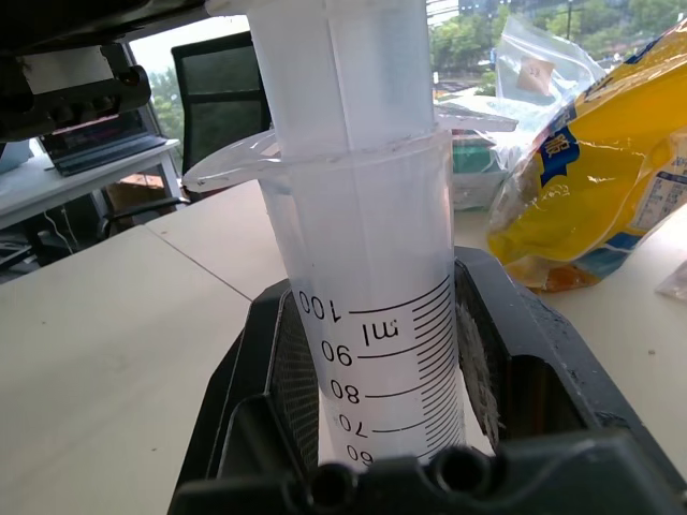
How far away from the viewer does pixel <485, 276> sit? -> 3.0 in
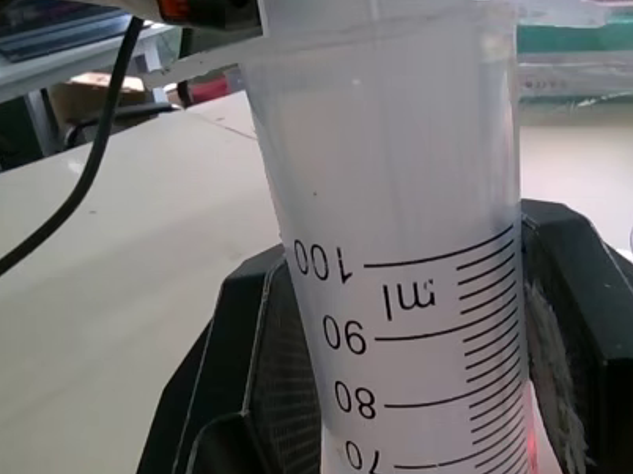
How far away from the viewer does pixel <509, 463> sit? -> 3.5 in
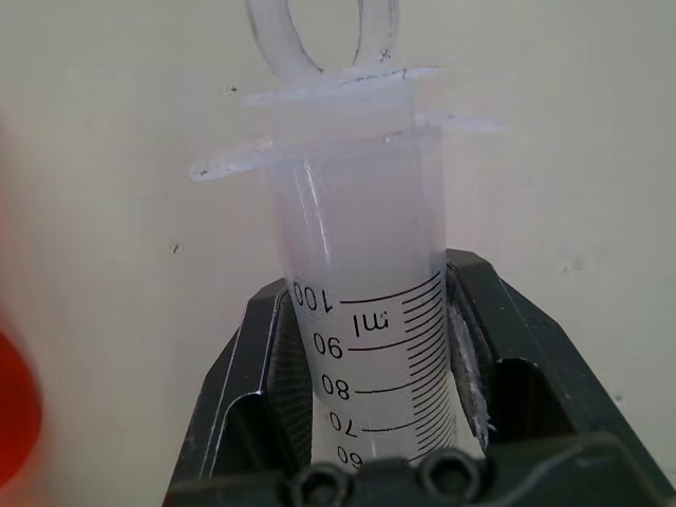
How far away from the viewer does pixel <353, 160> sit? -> 2.7 in
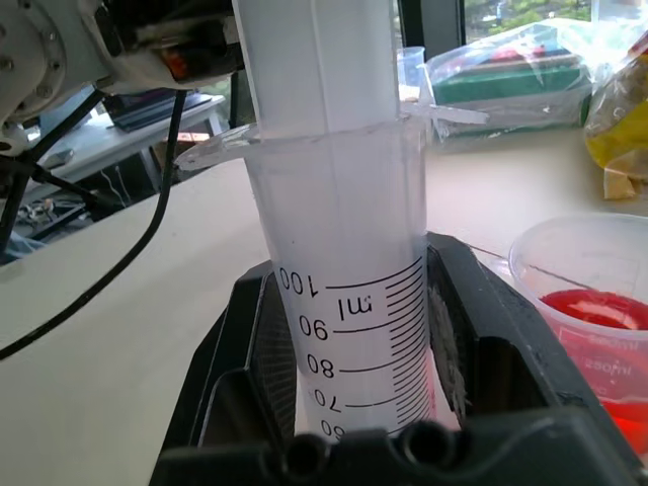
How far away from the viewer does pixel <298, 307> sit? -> 3.2 in
